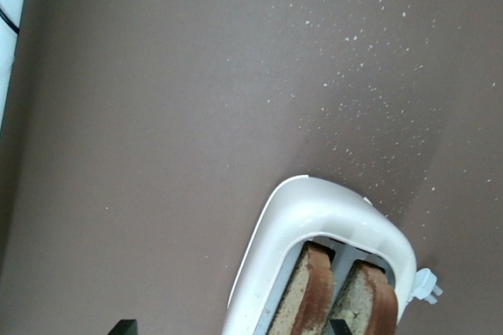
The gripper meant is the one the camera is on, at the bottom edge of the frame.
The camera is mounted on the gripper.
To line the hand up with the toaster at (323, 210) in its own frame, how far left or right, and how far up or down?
6.2 centimeters right, 4.7 centimeters up
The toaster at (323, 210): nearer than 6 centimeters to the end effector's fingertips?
No
